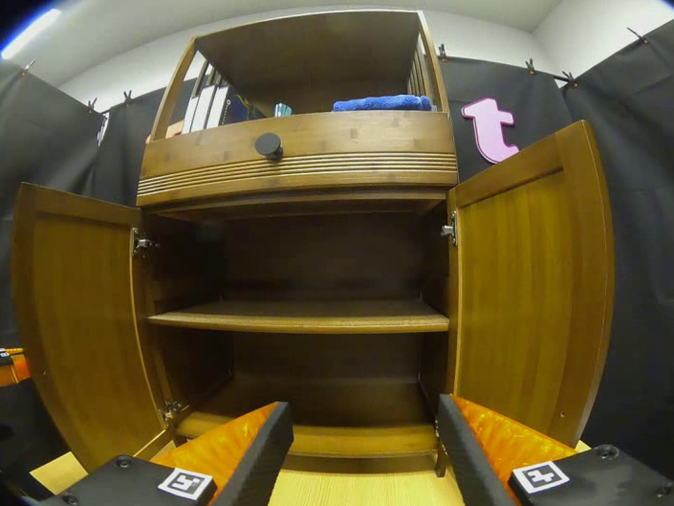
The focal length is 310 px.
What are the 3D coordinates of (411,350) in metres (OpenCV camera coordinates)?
(0.210, 0.312, 0.809)

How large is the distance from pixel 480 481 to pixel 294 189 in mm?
462

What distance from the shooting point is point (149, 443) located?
0.374 meters

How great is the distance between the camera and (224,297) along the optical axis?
0.810 m

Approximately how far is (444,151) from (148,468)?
523 millimetres

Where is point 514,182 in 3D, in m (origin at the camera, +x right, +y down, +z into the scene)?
(0.173, -0.083, 0.259)

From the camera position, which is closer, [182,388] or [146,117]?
[182,388]

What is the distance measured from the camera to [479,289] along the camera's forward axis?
359mm

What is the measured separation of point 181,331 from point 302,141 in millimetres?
499

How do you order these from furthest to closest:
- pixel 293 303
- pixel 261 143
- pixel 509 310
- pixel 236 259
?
pixel 236 259 → pixel 293 303 → pixel 261 143 → pixel 509 310

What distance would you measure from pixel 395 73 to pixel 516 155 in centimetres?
78.9

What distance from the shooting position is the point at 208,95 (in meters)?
0.590

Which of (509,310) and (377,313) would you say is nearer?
(509,310)

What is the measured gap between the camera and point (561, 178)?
0.186 m

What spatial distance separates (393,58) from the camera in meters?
0.738

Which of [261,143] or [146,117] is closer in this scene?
[261,143]

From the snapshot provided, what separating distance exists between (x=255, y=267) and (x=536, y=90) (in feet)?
4.237

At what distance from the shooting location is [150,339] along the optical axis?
1.557ft

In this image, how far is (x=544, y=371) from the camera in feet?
0.652

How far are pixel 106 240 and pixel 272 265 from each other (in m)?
0.496

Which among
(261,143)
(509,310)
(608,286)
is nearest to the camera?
(608,286)

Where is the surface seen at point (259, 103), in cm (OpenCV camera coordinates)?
(-26.9, -57.6, 90.8)

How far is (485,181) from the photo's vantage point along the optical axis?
1.060 feet
